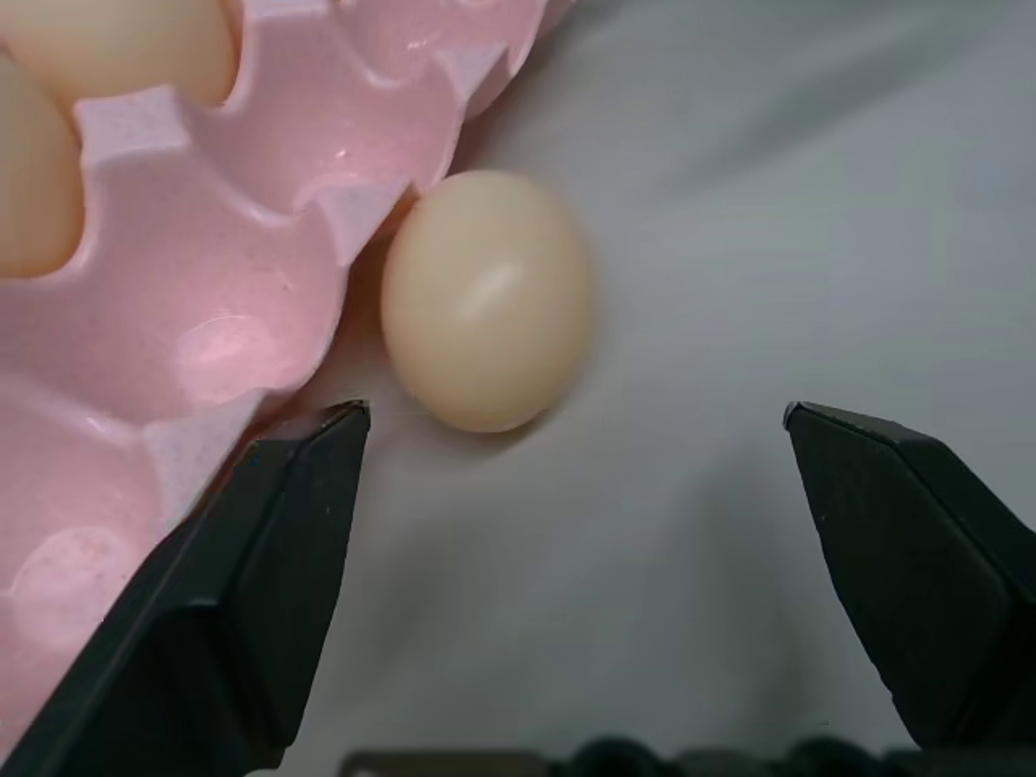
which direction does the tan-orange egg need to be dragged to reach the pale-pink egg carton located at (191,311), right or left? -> Left.
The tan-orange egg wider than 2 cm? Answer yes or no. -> Yes.
